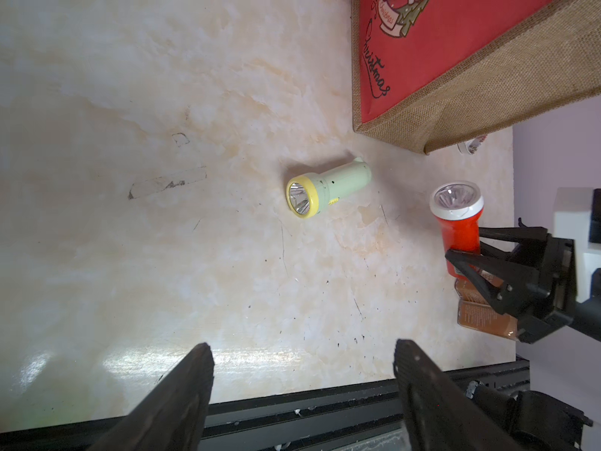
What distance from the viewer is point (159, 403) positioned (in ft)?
0.23

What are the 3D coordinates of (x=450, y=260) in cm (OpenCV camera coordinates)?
(17.2, 3.7, 28.8)

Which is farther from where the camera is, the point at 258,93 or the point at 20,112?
the point at 258,93

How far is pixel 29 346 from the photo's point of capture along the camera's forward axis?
0.18 m

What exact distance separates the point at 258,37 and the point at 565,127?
0.89 m

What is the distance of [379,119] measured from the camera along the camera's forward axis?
34.0 centimetres

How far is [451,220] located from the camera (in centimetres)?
25.6

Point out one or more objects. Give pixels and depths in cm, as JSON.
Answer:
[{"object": "red flashlight", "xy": [459, 224], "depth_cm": 25.8}, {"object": "tote bag", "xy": [504, 74], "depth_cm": 28.4}]

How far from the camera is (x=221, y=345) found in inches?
9.91

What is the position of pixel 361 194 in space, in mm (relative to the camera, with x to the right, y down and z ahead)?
(88, -43, 363)

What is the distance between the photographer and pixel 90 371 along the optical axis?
19.8 centimetres

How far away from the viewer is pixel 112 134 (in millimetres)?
209

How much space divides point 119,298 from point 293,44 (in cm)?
32.1

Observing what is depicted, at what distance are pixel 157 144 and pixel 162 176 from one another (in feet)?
0.09

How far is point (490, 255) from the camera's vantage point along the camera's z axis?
11.56 inches

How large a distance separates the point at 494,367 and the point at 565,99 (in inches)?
20.00

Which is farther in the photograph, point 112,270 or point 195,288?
point 195,288

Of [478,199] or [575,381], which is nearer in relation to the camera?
[478,199]
